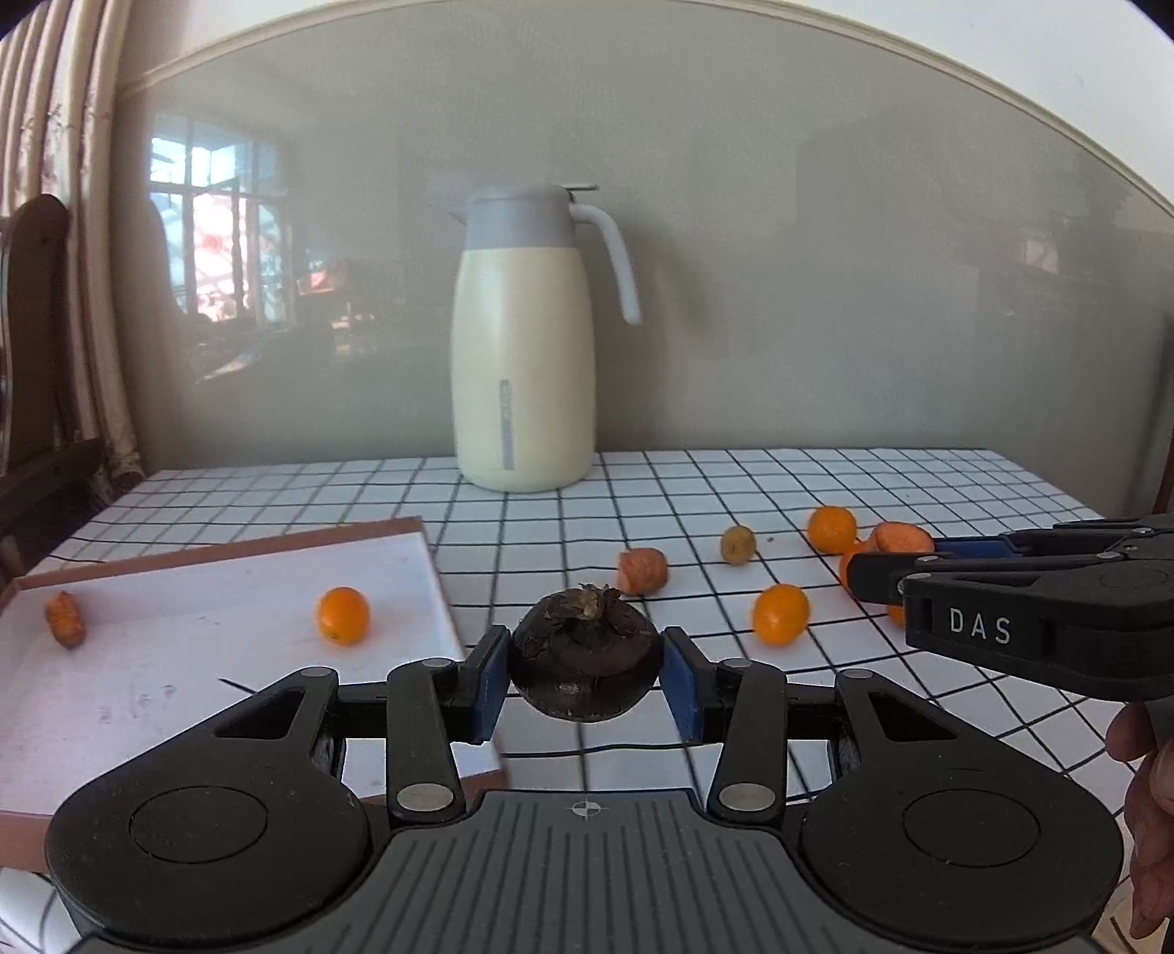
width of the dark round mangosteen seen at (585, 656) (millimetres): 37
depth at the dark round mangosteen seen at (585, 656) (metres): 0.133
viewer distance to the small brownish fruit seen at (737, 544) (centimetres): 36.5
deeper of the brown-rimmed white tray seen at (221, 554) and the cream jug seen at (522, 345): cream jug
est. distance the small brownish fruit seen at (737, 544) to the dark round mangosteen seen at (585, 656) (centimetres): 25.5
